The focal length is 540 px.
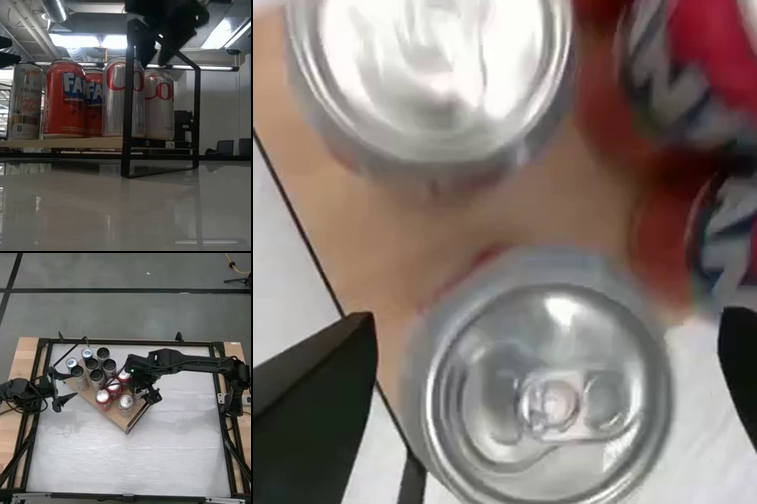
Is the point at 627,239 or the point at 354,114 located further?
the point at 627,239

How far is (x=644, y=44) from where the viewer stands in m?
0.158

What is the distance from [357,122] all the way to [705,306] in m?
0.127

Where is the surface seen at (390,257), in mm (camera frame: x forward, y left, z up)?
(227, 48, -2)

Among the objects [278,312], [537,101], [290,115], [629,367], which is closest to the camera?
[629,367]

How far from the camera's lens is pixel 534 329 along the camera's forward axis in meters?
0.096

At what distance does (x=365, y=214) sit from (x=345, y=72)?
0.120m

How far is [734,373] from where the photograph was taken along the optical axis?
101 millimetres

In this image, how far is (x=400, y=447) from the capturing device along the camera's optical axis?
0.278 metres

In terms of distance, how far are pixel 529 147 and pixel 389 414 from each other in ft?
0.651

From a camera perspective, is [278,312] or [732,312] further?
[278,312]

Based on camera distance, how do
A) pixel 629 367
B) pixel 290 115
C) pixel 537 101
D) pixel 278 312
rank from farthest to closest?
1. pixel 278 312
2. pixel 290 115
3. pixel 537 101
4. pixel 629 367

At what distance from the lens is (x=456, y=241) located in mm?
229

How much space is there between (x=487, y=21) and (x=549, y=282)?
5.8cm

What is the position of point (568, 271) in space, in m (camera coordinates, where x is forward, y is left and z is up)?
(0.096, -0.011, -0.003)

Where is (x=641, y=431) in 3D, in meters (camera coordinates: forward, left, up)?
(0.094, -0.023, -0.031)

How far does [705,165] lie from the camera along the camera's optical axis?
0.620 ft

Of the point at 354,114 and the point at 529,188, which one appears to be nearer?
the point at 354,114

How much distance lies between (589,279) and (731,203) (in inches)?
3.58

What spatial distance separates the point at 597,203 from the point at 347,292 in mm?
113

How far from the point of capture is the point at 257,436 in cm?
6.4

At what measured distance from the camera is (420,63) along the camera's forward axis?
112mm

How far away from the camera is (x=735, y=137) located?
15.1 centimetres
